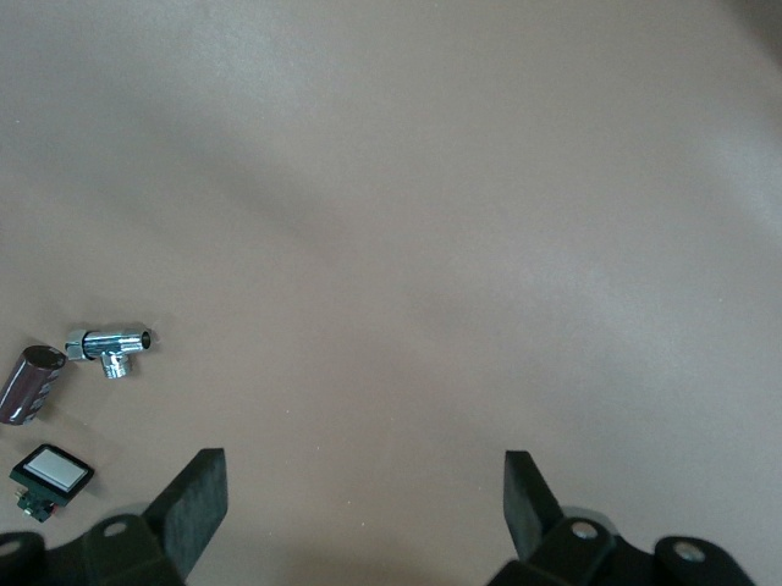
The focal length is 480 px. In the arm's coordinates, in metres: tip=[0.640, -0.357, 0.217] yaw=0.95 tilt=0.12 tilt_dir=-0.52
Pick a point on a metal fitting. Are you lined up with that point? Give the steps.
Metal fitting: at (86, 344)
Spot straight below the gripper: (378, 319)
Error right in the picture ≈ -0.226 m
Error up in the picture ≈ -0.012 m
Picture right, in the arm's axes = (cos(yaw), sin(yaw)) = (cos(0.95), sin(0.95)) = (0.582, 0.813)
Picture up, in the arm's axes = (-sin(yaw), cos(yaw)) = (-0.813, 0.582)
Move = error right · picture right + error up · picture up = -0.226 · (0.582, 0.813) + (-0.012) · (-0.813, 0.582) = (-0.122, -0.191) m
Goal = tip + move = (0.640, -0.357) + (-0.122, -0.191) = (0.518, -0.548) m
Length of the move = √((-0.122)² + (-0.191)²) = 0.227 m
Lined up (within 0.02 m)? 0.227 ≥ 0.02, so no
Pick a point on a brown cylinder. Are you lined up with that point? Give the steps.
Brown cylinder: at (39, 365)
Spot straight below the gripper: (378, 319)
Error right in the picture ≈ -0.264 m
Error up in the picture ≈ -0.028 m
Picture right, in the arm's axes = (cos(yaw), sin(yaw)) = (cos(0.95), sin(0.95)) = (0.582, 0.813)
Picture up, in the arm's axes = (-sin(yaw), cos(yaw)) = (-0.813, 0.582)
Move = error right · picture right + error up · picture up = -0.264 · (0.582, 0.813) + (-0.028) · (-0.813, 0.582) = (-0.131, -0.231) m
Goal = tip + move = (0.640, -0.357) + (-0.131, -0.231) = (0.509, -0.588) m
Length of the move = √((-0.131)² + (-0.231)²) = 0.266 m
Lined up (within 0.02 m)? 0.266 ≥ 0.02, so no
